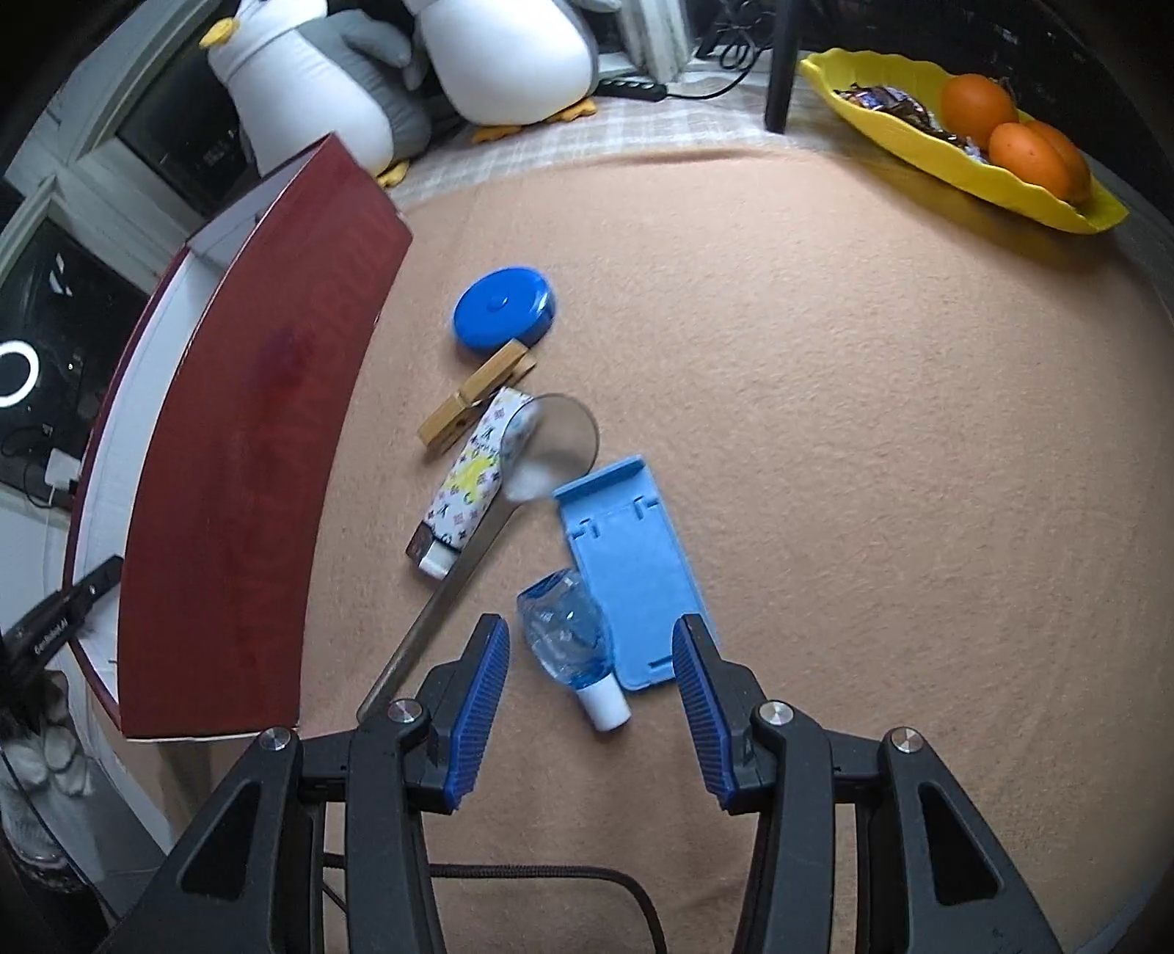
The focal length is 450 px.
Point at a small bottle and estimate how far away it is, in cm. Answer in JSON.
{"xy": [564, 624], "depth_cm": 14.8}
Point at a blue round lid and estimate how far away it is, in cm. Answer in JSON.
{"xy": [511, 303], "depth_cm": 19.3}
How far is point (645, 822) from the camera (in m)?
0.135
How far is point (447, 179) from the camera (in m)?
0.272
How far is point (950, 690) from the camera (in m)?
0.120
